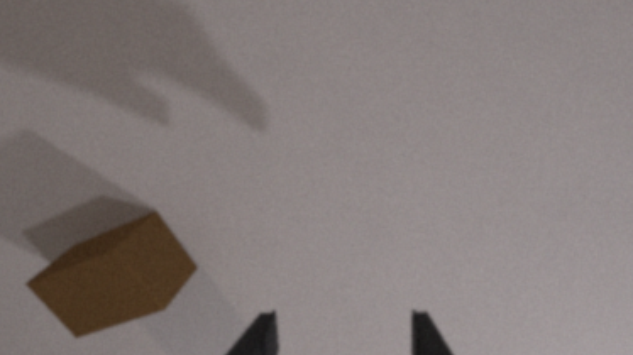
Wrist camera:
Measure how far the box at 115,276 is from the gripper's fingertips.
19.6 centimeters
